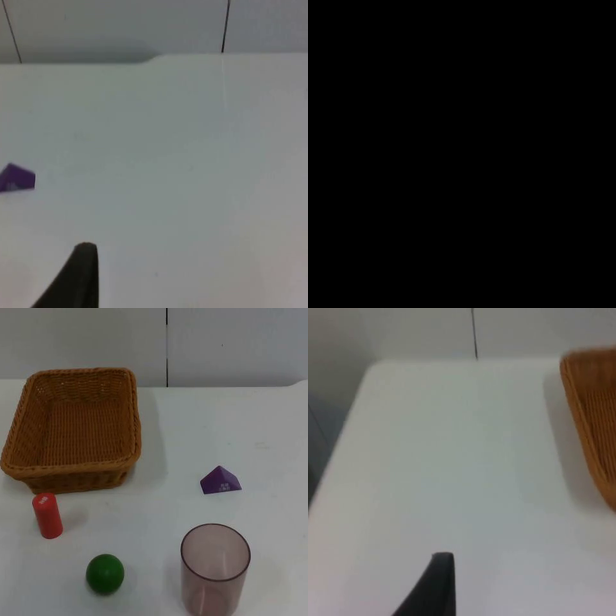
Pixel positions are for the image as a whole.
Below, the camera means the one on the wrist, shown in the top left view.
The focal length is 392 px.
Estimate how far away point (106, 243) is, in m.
0.489
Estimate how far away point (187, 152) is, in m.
0.577
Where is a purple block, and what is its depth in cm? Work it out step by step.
Position in the image: (14, 179)
Opposite edges: (12, 163), (15, 191)
Apparent span = sqrt((15 - 12)**2 + (191 - 163)**2) = 28 px
Physical span ~ 4.0 cm
Depth = focal length * physical span / apparent span = 392 * 4.0 / 28 = 56.0 cm
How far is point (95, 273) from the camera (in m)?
0.100
